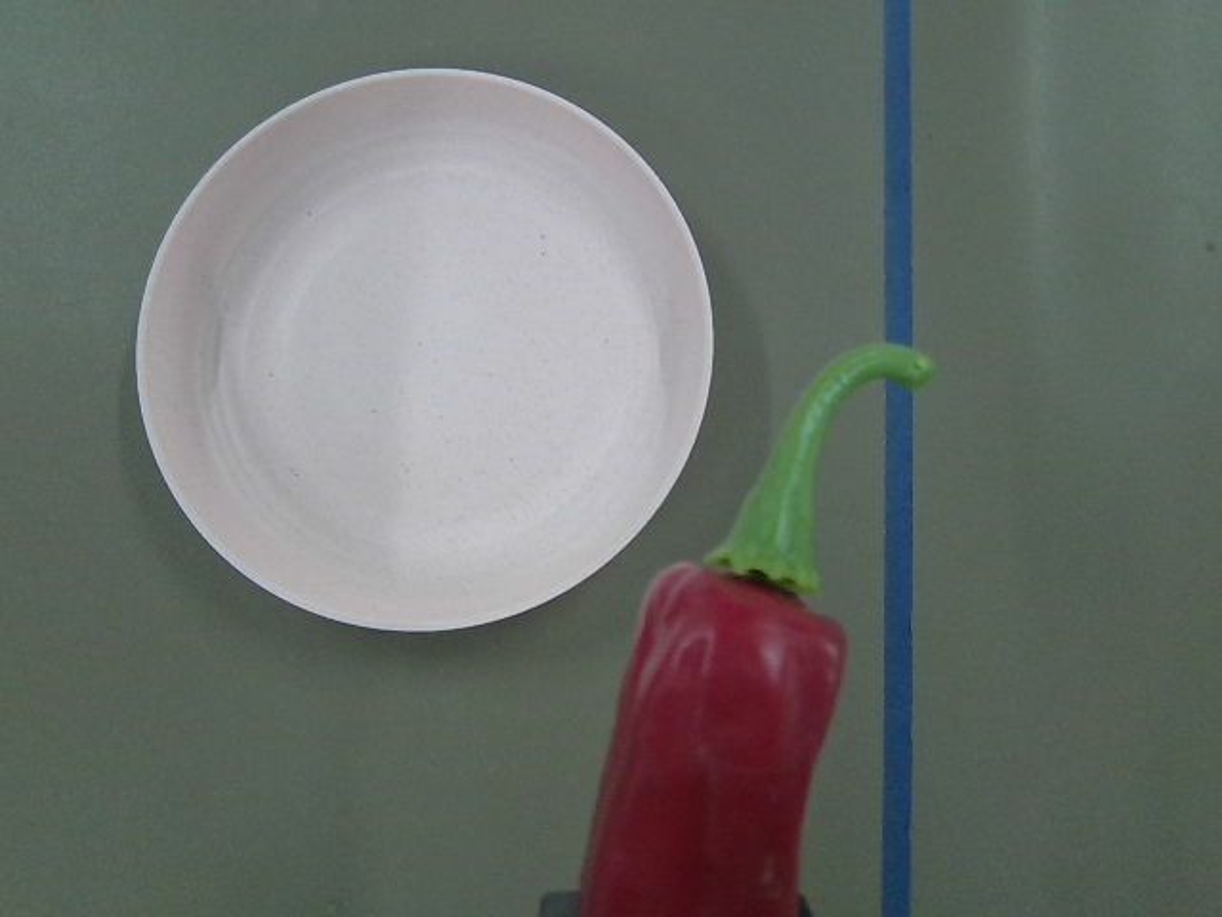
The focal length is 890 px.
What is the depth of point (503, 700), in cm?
31.7
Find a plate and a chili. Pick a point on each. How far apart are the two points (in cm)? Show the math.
Plate: pixel (422, 346), depth ≈ 33.1 cm
Chili: pixel (715, 767), depth ≈ 11.9 cm
Gap in the image plane ≈ 11.9 cm
Depth gap = 33.1 − 11.9 = 21.2 cm
Distance = √(gap in the image plane² + depth gap²) = √(11.9² + 21.2²) = 24.3 cm
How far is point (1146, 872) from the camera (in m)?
0.306
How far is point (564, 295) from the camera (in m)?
0.334
